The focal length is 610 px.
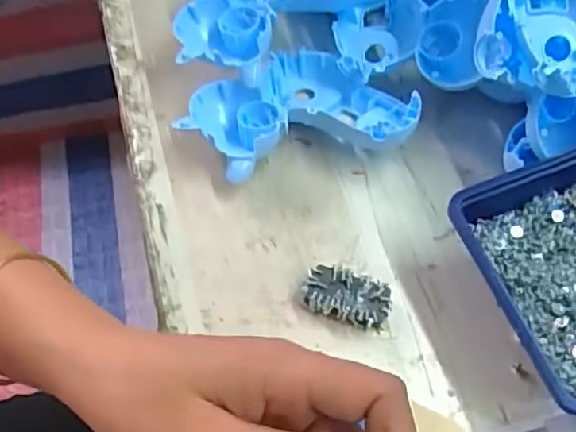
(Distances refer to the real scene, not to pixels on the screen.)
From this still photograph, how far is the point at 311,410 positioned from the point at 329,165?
26.5cm

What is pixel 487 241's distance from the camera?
361 millimetres

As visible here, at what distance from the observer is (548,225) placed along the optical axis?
14.69 inches

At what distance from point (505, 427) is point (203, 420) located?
215mm

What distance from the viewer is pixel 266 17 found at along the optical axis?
1.477 ft

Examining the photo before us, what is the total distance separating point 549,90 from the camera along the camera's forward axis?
0.381 meters

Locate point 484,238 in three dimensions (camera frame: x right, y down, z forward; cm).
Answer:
(11.9, 1.5, 36.2)

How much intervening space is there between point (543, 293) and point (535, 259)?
2.5cm

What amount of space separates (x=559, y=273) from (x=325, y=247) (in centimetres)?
14.7

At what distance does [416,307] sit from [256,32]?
0.231 meters

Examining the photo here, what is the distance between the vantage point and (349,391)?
7.81 inches

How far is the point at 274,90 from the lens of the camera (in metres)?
0.472

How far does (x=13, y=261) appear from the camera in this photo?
280 millimetres

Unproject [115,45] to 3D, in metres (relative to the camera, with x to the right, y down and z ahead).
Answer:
(-0.138, -0.134, 0.508)

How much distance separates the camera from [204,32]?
0.479 m

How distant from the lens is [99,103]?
133.8 cm

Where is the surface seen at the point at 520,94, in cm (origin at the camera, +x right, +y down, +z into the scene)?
(17.3, -8.7, 45.4)

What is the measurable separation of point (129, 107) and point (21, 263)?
0.218 m
